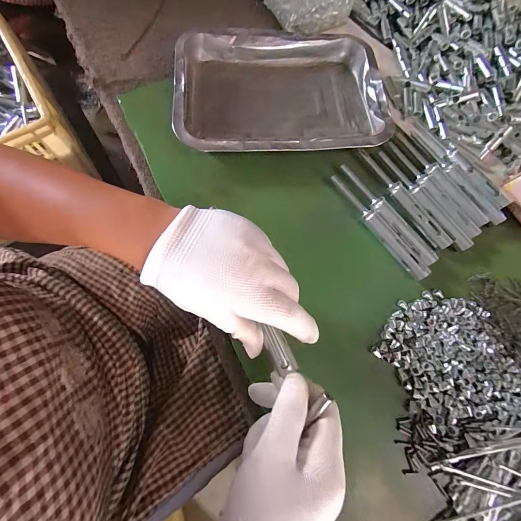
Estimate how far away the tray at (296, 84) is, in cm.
36.1
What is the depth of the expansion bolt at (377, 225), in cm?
31.4
